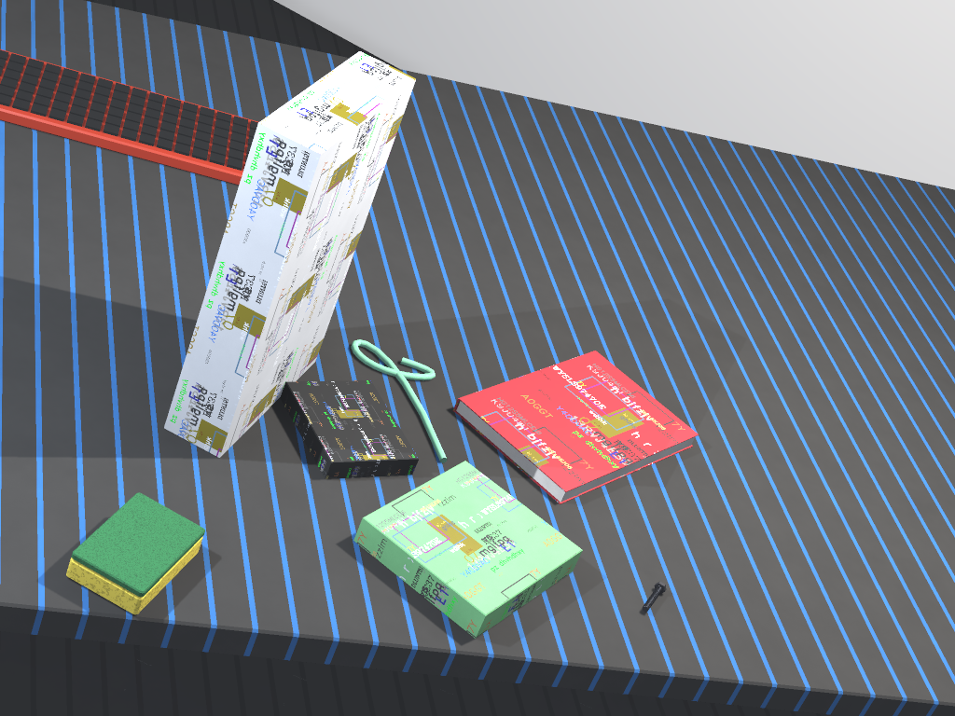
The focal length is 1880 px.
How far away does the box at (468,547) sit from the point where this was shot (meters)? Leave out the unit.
1.59
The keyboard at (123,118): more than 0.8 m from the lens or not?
Yes
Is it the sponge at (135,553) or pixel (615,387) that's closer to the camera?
sponge at (135,553)
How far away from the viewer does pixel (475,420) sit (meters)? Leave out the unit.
1.78
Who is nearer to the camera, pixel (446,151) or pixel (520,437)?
pixel (520,437)
